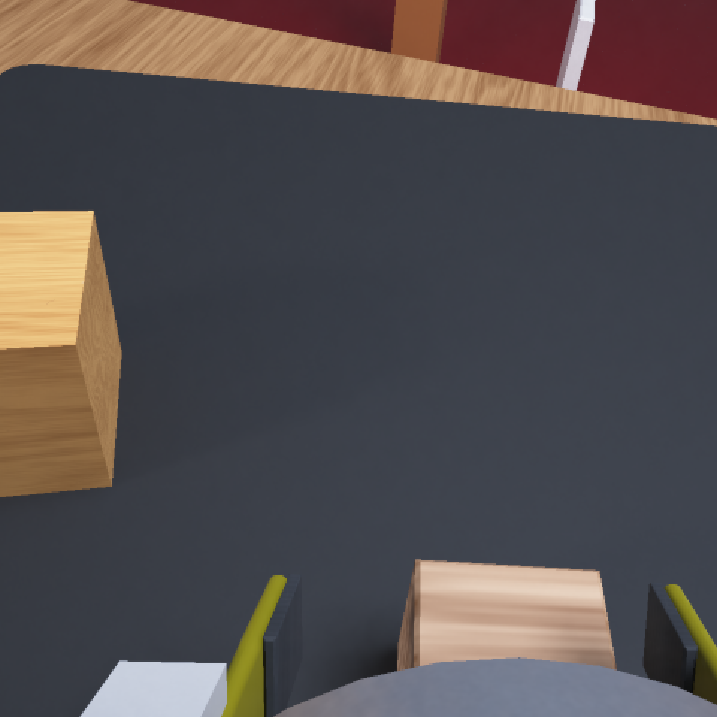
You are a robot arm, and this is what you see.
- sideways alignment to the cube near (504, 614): 0.006 m right
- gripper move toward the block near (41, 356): 0.093 m left, then 0.039 m up, then 0.042 m forward
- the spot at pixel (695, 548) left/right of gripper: right
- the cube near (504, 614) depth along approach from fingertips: 0.014 m
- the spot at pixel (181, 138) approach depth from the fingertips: 0.218 m
